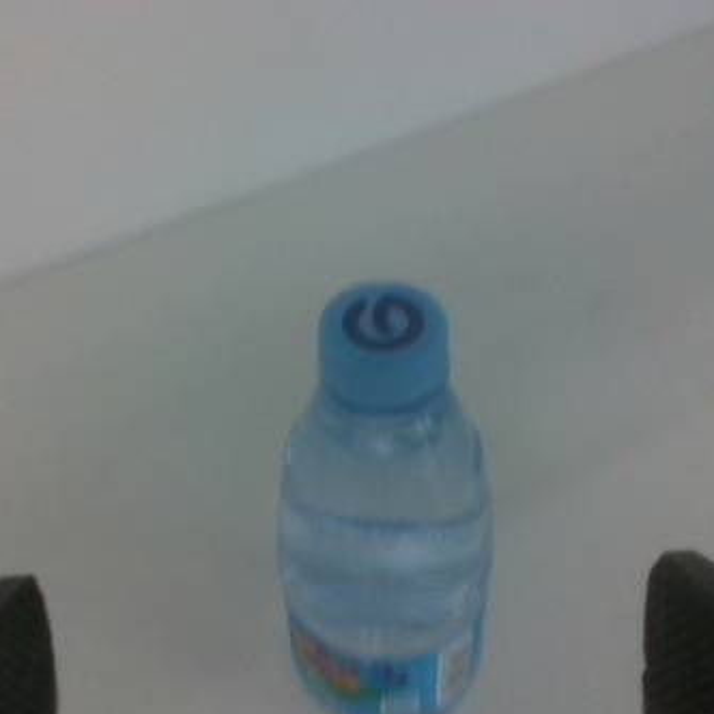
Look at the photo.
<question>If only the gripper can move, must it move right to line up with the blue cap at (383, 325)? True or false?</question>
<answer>True</answer>
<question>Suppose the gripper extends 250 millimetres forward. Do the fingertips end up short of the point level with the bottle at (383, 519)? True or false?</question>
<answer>False</answer>
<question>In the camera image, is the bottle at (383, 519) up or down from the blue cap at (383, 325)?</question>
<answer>Down</answer>
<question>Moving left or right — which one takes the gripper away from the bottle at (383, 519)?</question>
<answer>Left</answer>
